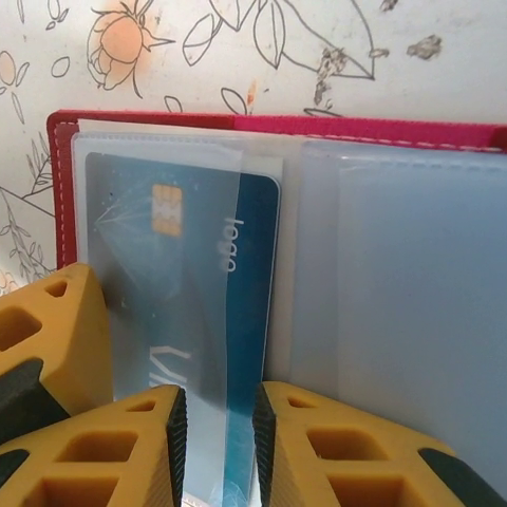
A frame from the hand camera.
Alignment to the pocketed blue credit card at 182,237, two components please: lateral and vertical. Measure in millimetres. Reply in plain English.
Needs 9 millimetres to the left and 33 millimetres up to point at the pocketed blue credit card at 182,237.
Advance the TCP 9 millimetres along its approach direction: would it remain short of the pocketed blue credit card at 182,237?
Yes.
